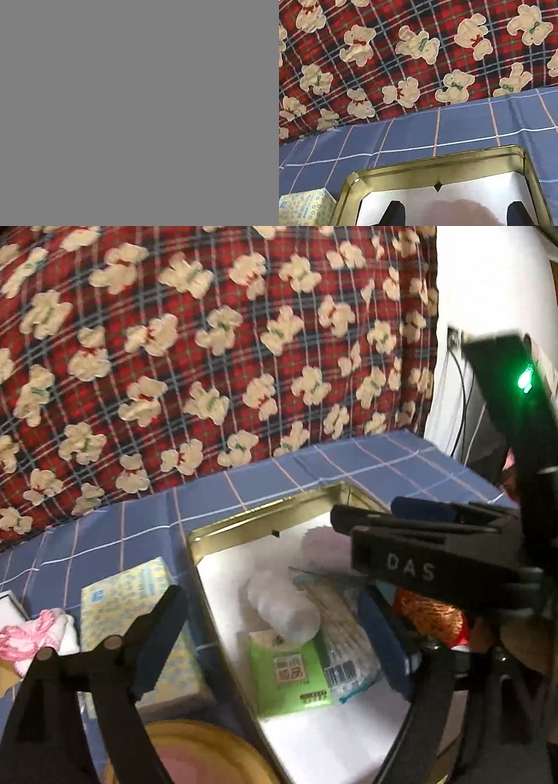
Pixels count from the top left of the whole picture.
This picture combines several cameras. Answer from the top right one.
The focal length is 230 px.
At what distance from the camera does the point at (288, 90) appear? 408 mm.
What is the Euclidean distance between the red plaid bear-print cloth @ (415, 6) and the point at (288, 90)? 295 mm.
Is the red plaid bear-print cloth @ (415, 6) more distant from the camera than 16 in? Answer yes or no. No.
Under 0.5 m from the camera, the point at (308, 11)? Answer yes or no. Yes.
